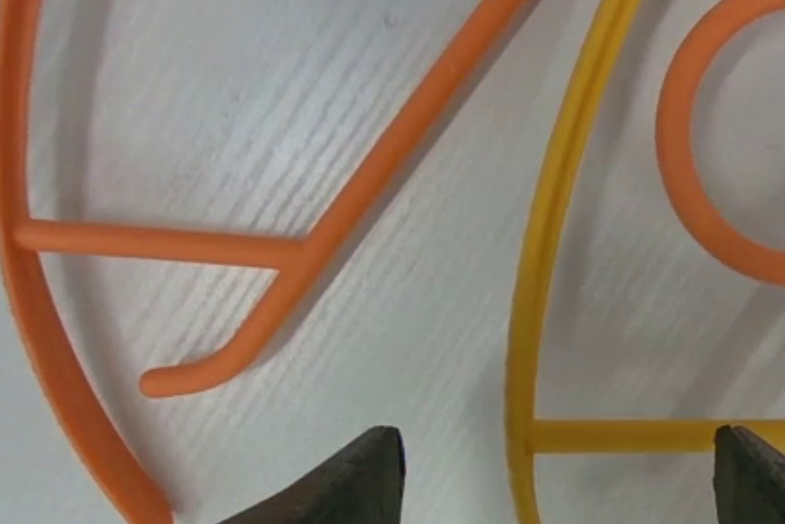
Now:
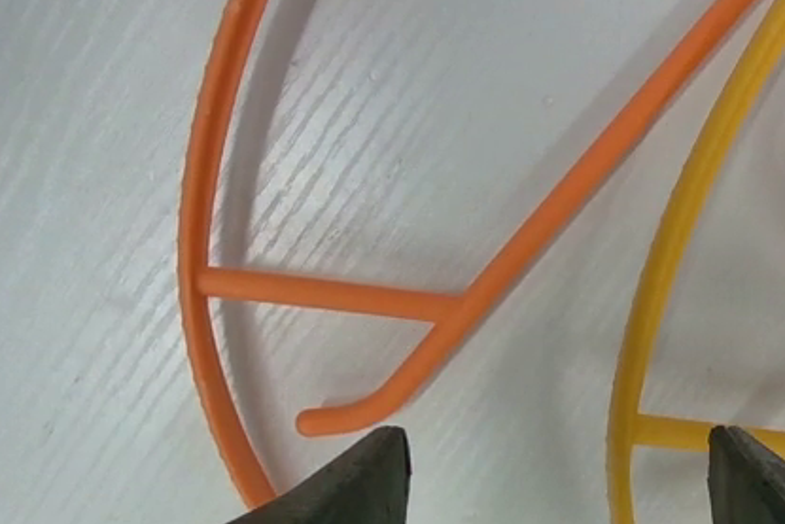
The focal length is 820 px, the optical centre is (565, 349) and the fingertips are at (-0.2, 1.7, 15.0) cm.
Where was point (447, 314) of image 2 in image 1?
[291, 260]
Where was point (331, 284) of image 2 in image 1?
[167, 233]
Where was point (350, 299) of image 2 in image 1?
[189, 249]
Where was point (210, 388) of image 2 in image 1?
[40, 349]
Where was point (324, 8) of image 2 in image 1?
out of view
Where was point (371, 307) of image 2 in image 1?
[212, 256]
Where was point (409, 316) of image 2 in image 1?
[252, 264]
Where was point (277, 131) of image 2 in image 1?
[103, 74]
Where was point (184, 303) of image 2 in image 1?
[1, 255]
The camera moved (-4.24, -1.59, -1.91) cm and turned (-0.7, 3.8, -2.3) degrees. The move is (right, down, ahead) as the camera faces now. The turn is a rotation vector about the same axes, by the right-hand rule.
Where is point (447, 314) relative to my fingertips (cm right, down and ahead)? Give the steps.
In image 1: (291, 260)
Lens distortion: small
With the camera's turn undone = (291, 260) rotated by (0.7, -3.8, 2.3) degrees = (233, 235)
Parallax in x = 233 - 447 = -214 px
Pixels from centre = 233 - 565 = -332 px
Depth = (focal length * move right - pixels from centre * move ahead) / parallax = (820 * (-4.24) - (-332) * (-1.91)) / (-214) = (-3476.8 - 634.12) / (-214) = -4110.92 / (-214) = 19.2 cm
Right of the camera = (x - centre x) * depth / focal length = (447 - 565) * 19.2 / 820 = -2.8 cm
Down from the camera = (y - centre y) * depth / focal length = (314 - 349) * 19.2 / 820 = -0.8 cm
From the fingertips = (right, down, depth) - fingertips = (-2.8, -0.8, 19.2) - (-0.2, 1.7, 15.0) = (-2.6, -2.5, 4.2) cm
Between the fingers? no
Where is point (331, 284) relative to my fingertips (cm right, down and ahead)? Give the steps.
In image 1: (167, 233)
Lens distortion: small
With the camera's turn undone = (167, 233) rotated by (0.7, -3.8, 2.3) degrees = (102, 201)
Parallax in x = 102 - 331 = -229 px
Pixels from centre = 102 - 565 = -463 px
Depth = (focal length * move right - pixels from centre * move ahead) / parallax = (820 * (-4.24) - (-463) * (-1.91)) / (-229) = (-3476.8 - 884.33) / (-229) = -4361.13 / (-229) = 19.0 cm
Right of the camera = (x - centre x) * depth / focal length = (331 - 565) * 19.0 / 820 = -5.4 cm
Down from the camera = (y - centre y) * depth / focal length = (284 - 349) * 19.0 / 820 = -1.5 cm
From the fingertips = (right, down, depth) - fingertips = (-5.4, -1.5, 19.0) - (-0.2, 1.7, 15.0) = (-5.2, -3.2, 4.0) cm
Between the fingers? no
